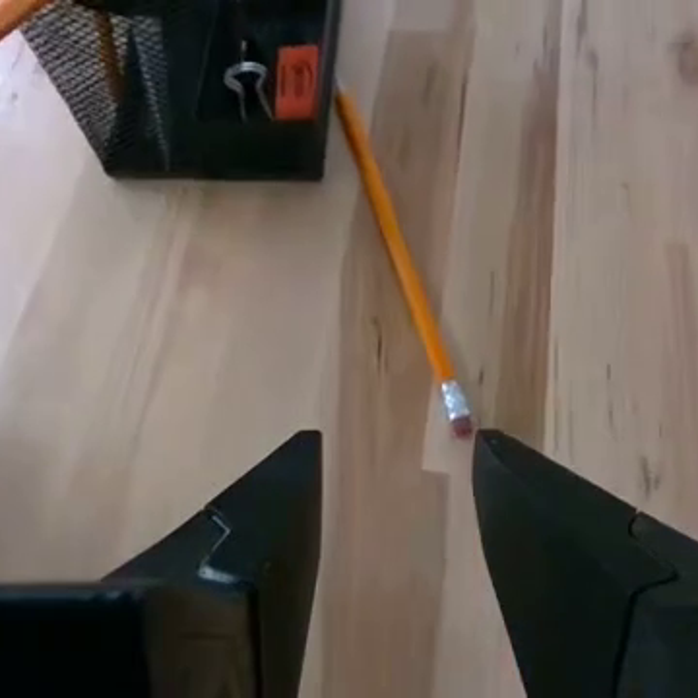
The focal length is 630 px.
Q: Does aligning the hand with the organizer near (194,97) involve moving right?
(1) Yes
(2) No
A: (2)
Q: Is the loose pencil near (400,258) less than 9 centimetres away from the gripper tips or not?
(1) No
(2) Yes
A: (1)
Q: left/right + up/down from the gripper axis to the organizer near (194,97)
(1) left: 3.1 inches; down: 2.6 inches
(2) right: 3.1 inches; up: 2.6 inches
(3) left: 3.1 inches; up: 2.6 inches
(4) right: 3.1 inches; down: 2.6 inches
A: (3)
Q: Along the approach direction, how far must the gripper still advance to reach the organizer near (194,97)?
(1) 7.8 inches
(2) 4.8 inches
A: (1)
